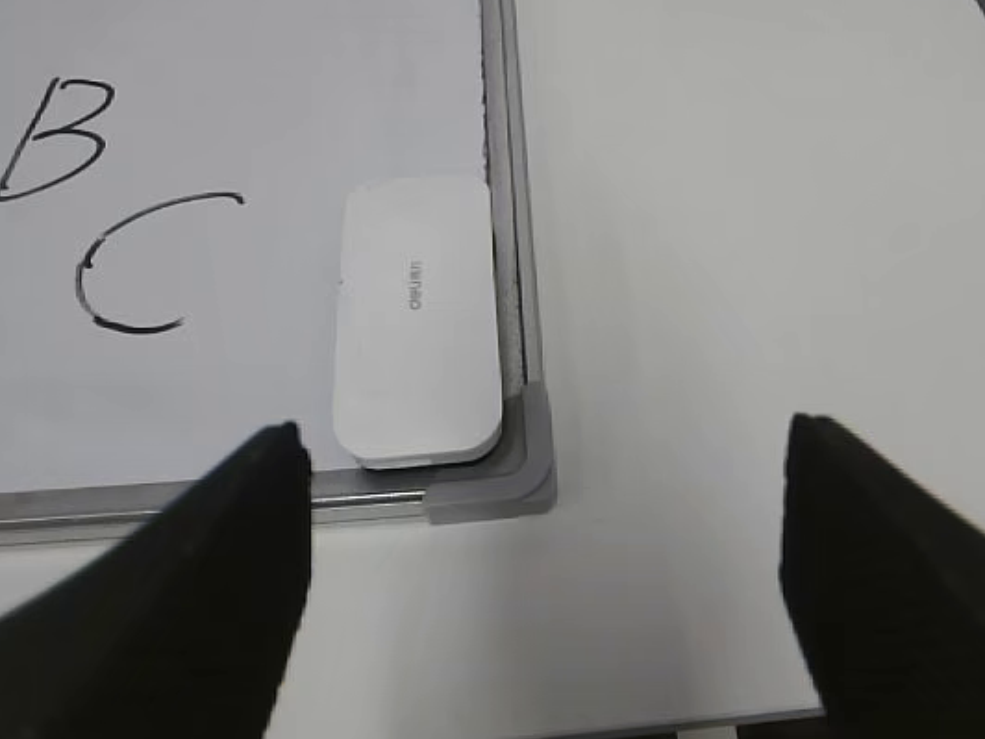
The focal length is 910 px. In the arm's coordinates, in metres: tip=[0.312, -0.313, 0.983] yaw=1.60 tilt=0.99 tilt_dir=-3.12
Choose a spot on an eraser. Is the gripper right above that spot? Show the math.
Eraser: pixel (415, 321)
Spot straight below the gripper: (531, 715)
Gap right in the picture ≈ -0.043 m
Gap up in the picture ≈ 0.132 m
Picture right, in the arm's axes = (cos(yaw), sin(yaw)) = (cos(1.60), sin(1.60)) = (-0.029, 1.000)
Picture up, in the arm's axes = (-sin(yaw), cos(yaw)) = (-1.000, -0.029)
Move = gap right * picture right + gap up * picture up = -0.043 * (-0.029, 1.000) + 0.132 * (-1.000, -0.029) = (-0.131, -0.047) m
Target = tip + move = (0.312, -0.313) + (-0.131, -0.047) = (0.181, -0.360) m
Distance to move = sqrt((-0.131)^2 + (-0.047)^2) = 0.139 m
Lined up (within 0.02 m)? 0.139 >= 0.02, so no
